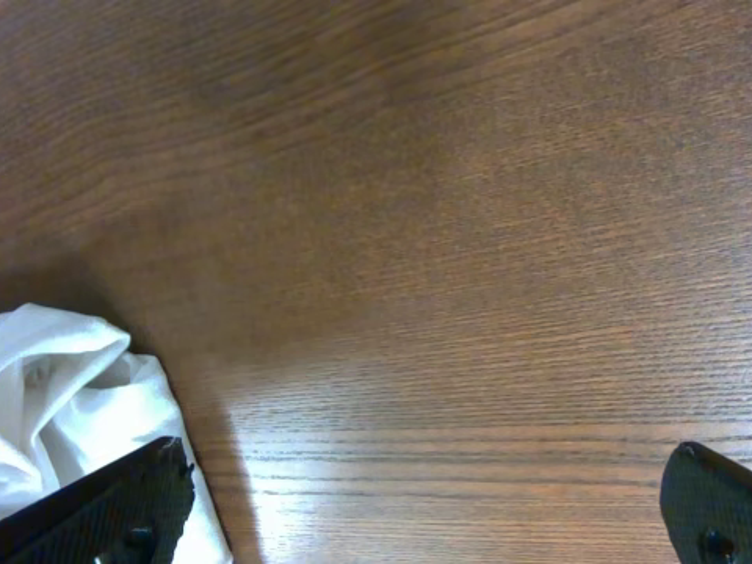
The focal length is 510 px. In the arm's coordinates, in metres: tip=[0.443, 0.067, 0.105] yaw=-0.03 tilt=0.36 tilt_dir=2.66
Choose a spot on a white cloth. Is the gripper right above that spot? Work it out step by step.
White cloth: pixel (49, 401)
Spot straight below the gripper: (521, 296)
Error right in the image ≈ -0.218 m
Error up in the image ≈ -0.065 m
Image right, in the arm's axes = (cos(yaw), sin(yaw)) = (cos(-0.03), sin(-0.03)) = (1.000, -0.030)
Image up, in the arm's axes = (-sin(yaw), cos(yaw)) = (0.030, 1.000)
Move = error right × image right + error up × image up = -0.218 × (1.000, -0.030) + (-0.065) × (0.030, 1.000) = (-0.220, -0.058) m
Target = tip + move = (0.443, 0.067) + (-0.220, -0.058) = (0.223, 0.009) m
Distance to move = √((-0.220)² + (-0.058)²) = 0.228 m
Lined up (within 0.02 m)? 0.228 ≥ 0.02, so no
